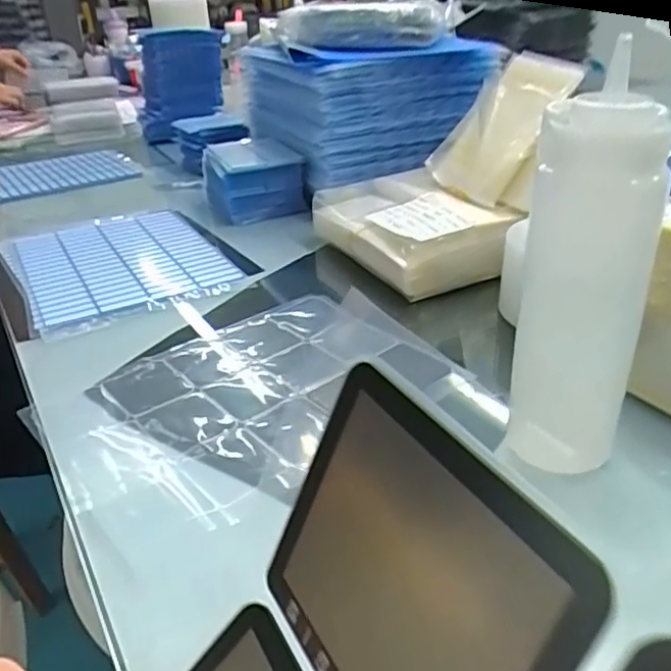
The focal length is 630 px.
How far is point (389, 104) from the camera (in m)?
0.776
